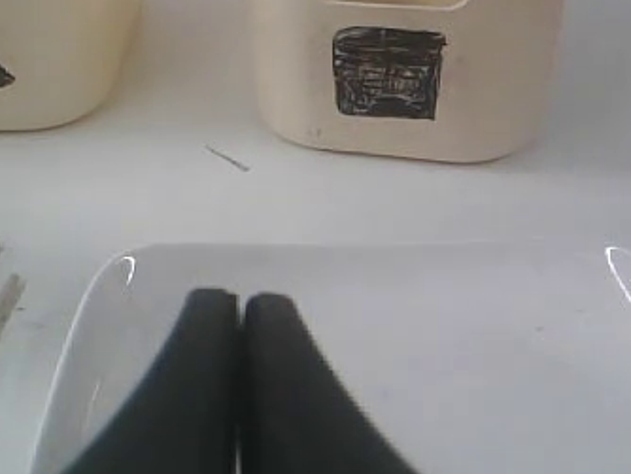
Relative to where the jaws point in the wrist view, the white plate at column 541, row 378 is 161 mm down.
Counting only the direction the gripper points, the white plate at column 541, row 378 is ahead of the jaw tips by 209 mm.
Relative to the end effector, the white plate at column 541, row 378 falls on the right.
